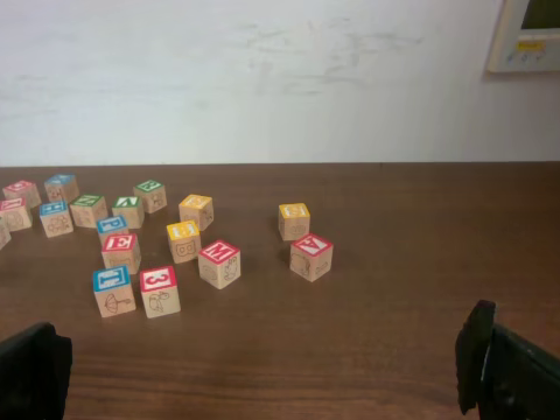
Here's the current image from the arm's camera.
The span of the pale block @ (219, 264) from edge to edge is 0.04 m.
The estimated distance from the yellow block @ (183, 229) to the pale block @ (219, 264) is 0.07 m.
